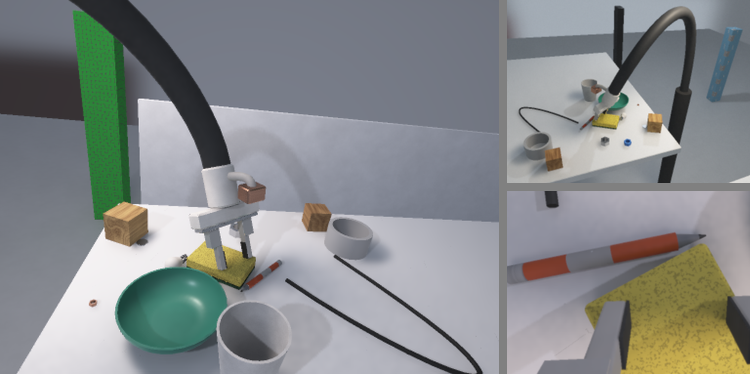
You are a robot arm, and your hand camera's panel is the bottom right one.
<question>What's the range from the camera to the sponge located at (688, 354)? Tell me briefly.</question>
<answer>Roughly 121 millimeters from the viewpoint.</answer>
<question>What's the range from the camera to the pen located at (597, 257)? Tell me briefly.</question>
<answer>Roughly 143 millimeters from the viewpoint.</answer>
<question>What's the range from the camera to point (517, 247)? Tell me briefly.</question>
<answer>Roughly 160 millimeters from the viewpoint.</answer>
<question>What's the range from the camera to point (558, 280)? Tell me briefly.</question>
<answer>Roughly 156 millimeters from the viewpoint.</answer>
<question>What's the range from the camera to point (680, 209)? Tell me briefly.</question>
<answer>Roughly 150 millimeters from the viewpoint.</answer>
